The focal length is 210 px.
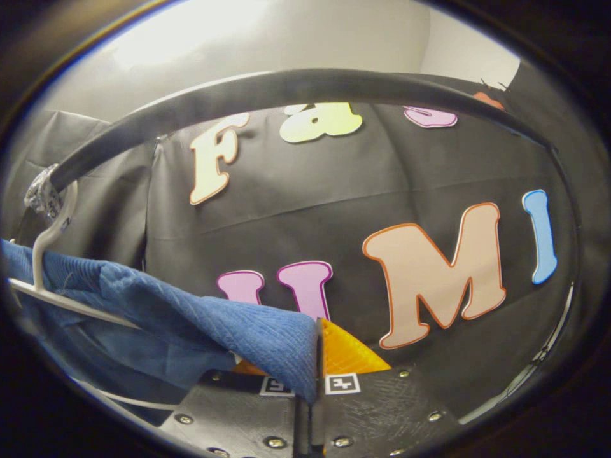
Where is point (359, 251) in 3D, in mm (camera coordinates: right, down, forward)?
(110, 52, 402)

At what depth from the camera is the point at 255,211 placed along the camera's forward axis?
0.486 metres

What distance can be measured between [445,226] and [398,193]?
0.449ft

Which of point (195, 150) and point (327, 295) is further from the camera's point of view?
point (195, 150)

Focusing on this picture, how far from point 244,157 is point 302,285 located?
42.0cm

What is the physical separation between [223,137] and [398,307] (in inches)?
28.60

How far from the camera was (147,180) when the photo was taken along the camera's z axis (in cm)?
60.3

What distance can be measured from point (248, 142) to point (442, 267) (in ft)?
2.056

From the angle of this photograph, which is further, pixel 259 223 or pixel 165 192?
pixel 165 192

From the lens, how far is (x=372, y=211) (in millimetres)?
412

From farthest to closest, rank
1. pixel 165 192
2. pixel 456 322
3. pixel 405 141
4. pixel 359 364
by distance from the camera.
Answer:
1. pixel 165 192
2. pixel 405 141
3. pixel 456 322
4. pixel 359 364

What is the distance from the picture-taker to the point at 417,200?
1.295ft

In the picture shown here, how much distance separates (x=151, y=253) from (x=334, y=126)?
2.366 ft

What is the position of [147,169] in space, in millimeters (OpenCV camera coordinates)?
(-648, -282, 615)

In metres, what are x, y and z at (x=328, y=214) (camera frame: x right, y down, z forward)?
(0.049, -0.037, 0.436)

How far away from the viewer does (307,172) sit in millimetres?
472

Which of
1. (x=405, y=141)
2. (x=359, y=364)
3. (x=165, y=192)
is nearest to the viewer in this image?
(x=359, y=364)

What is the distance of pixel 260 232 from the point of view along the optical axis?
0.472 m

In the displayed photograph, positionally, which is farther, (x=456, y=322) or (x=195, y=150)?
(x=195, y=150)

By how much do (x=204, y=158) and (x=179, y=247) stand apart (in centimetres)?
32.7

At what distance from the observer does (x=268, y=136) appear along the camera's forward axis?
1.745ft

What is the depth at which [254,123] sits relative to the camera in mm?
560

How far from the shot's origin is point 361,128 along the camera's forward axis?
0.468 metres
